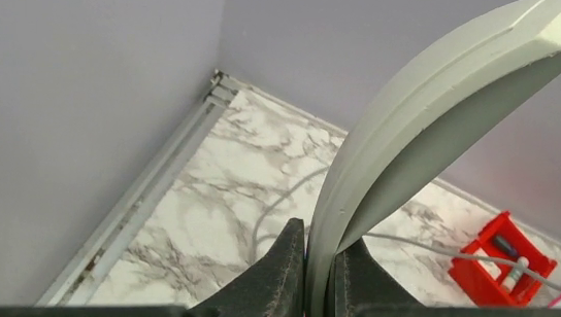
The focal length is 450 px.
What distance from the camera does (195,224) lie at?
675mm

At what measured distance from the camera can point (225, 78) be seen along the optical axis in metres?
0.861

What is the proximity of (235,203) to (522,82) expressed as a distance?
2.064 feet

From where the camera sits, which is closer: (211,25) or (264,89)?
(211,25)

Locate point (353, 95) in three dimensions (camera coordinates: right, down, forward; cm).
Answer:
(13.0, -11.2, 78.1)

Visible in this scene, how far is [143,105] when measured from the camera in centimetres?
63.2

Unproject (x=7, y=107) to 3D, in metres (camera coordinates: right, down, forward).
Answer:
(-0.213, -0.040, 0.386)

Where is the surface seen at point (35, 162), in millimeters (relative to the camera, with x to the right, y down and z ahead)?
(-228, 4, 457)

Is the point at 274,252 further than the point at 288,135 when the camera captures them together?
No

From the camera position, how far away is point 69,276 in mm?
618

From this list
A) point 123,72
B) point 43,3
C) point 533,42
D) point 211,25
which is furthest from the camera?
point 211,25

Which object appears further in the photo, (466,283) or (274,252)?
(466,283)

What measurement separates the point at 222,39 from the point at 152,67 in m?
0.236

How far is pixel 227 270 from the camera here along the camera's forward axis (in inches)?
25.44

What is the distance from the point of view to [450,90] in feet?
0.295

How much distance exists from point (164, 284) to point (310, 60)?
0.421 metres

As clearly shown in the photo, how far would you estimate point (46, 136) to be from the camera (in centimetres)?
45.4

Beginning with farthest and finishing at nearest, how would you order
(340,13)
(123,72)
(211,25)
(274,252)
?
(211,25) > (340,13) > (123,72) > (274,252)

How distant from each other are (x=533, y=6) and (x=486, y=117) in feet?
0.089

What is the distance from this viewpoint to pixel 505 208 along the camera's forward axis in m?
0.822

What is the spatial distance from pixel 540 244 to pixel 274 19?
650 mm

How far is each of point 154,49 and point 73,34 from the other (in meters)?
0.171

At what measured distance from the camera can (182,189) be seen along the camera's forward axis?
2.306ft
